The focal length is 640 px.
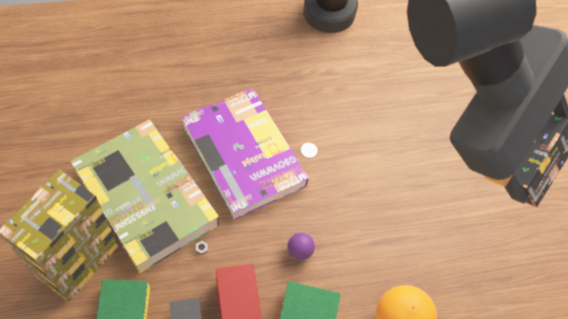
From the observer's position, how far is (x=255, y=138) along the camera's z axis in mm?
978

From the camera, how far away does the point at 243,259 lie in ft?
2.99

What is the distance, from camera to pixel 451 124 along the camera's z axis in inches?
41.37

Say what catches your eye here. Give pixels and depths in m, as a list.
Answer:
- book [244, 152]: 0.964 m

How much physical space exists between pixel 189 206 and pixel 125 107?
222 mm

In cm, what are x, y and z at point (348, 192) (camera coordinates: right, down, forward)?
(9.8, 5.0, 97.6)

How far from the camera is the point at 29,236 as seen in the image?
72.7cm

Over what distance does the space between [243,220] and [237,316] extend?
6.65 inches

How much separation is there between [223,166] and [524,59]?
487 millimetres

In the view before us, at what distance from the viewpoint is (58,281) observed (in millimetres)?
796

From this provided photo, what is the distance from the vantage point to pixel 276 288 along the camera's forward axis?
0.89 metres

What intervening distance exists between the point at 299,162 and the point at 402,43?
0.30m

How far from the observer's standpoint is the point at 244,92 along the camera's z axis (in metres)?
1.02

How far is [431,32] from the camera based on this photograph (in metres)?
0.54

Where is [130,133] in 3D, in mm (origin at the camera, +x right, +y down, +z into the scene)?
(-232, -39, 959)
